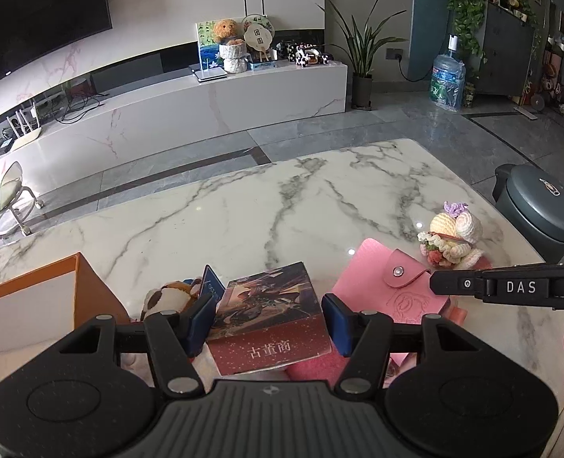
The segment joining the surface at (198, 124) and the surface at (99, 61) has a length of 0.675 m.
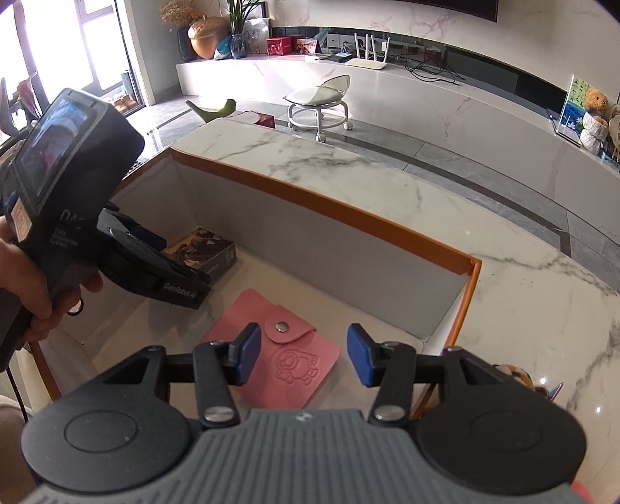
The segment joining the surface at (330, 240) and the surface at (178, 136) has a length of 1.673 m.
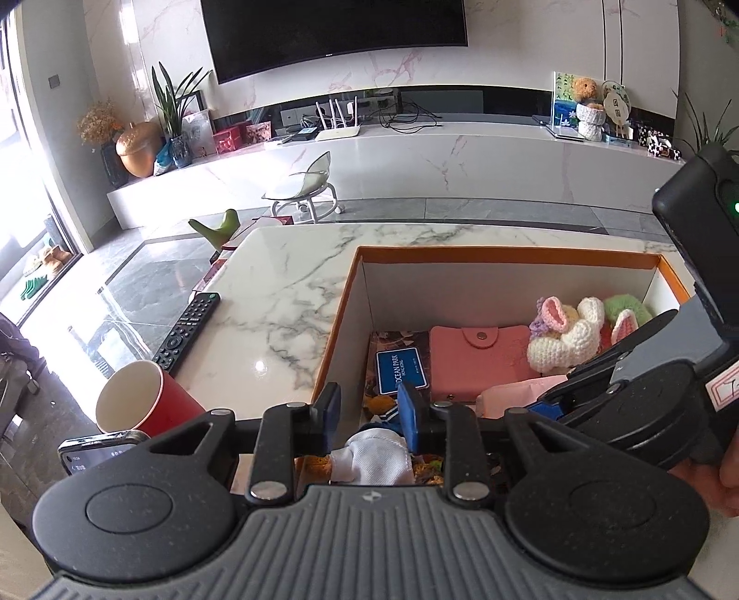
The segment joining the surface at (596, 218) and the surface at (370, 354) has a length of 1.434 m.
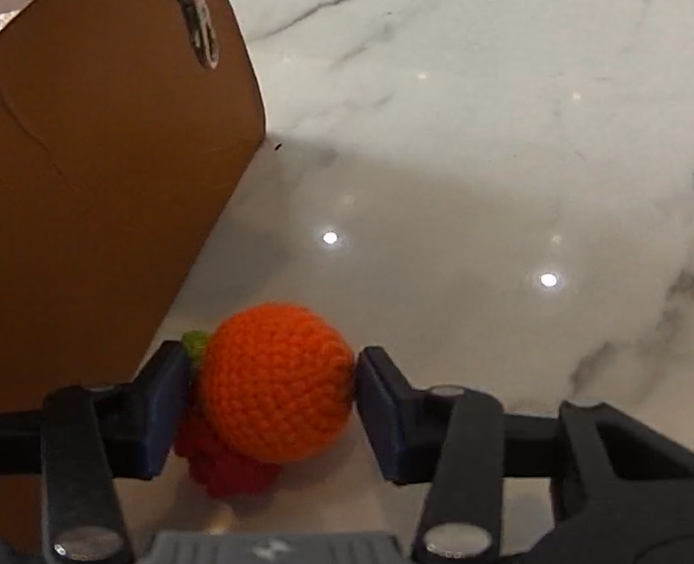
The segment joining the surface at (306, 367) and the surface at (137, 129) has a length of 0.098 m.
